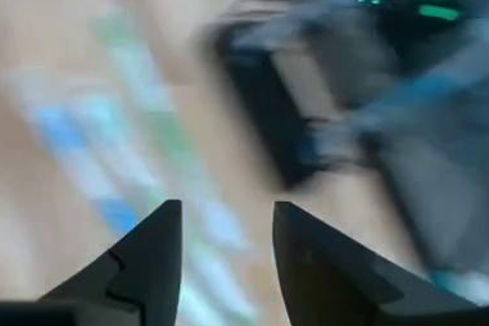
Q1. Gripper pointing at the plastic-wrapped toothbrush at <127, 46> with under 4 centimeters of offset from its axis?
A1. Nope.

